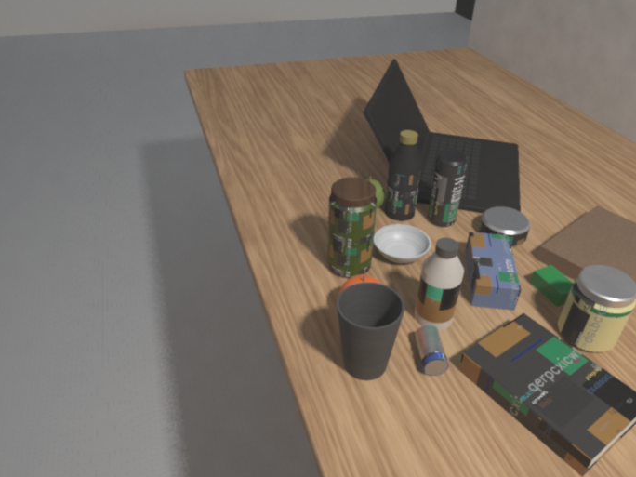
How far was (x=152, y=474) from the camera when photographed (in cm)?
138.4

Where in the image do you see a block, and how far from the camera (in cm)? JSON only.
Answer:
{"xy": [551, 284], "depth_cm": 79.8}

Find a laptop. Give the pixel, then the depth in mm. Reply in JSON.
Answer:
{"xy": [484, 155], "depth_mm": 1174}

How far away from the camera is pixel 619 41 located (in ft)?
4.138

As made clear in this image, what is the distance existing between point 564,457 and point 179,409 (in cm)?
119.5

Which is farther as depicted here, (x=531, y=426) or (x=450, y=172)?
(x=450, y=172)

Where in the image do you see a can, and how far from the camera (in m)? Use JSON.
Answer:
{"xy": [506, 224], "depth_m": 0.915}

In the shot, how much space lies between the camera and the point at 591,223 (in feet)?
3.052

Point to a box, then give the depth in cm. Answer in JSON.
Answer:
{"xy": [608, 246], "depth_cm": 87.5}

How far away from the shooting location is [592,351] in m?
0.718

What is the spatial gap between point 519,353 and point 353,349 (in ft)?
0.724

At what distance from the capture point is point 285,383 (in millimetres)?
1619

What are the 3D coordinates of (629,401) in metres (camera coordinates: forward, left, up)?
(0.619, -0.373, -0.195)

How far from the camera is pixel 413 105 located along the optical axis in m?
1.212

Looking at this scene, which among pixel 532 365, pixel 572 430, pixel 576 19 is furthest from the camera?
pixel 576 19

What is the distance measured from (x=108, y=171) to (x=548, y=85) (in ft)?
6.709

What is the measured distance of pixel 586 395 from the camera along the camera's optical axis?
626 millimetres

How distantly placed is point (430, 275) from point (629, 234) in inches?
17.32

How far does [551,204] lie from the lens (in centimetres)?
103.7

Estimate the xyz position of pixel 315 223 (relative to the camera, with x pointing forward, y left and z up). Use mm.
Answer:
(973, 4, 27)
